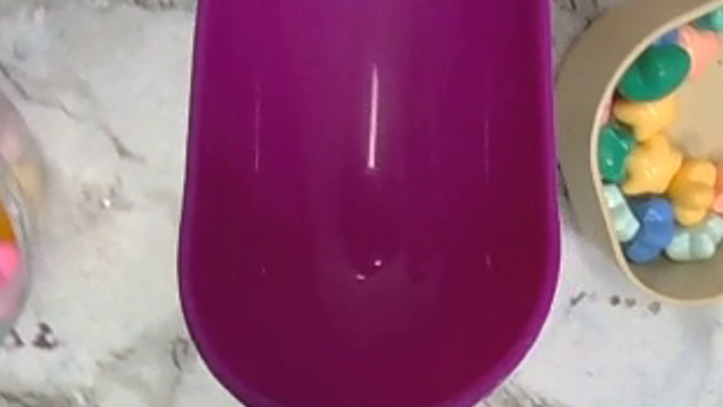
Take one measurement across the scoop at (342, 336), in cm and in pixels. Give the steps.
Actual size ≈ 4.9 cm
Edge pixels: (194, 336), (535, 336)
Apparent size = 535 - 194 = 341 px
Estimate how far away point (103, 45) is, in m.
0.27
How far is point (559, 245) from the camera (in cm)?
13.6
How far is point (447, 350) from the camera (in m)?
0.14
